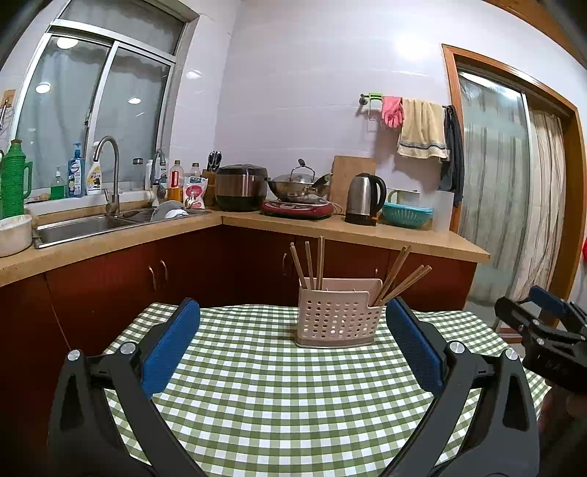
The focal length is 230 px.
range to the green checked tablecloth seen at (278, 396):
315 millimetres
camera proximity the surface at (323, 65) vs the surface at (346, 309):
The surface at (346, 309)
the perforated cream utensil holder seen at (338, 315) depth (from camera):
434 millimetres
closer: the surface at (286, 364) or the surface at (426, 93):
The surface at (286, 364)
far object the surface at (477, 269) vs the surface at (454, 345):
The surface at (477, 269)
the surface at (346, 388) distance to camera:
335 millimetres
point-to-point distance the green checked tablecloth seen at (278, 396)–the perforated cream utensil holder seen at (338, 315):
200 millimetres
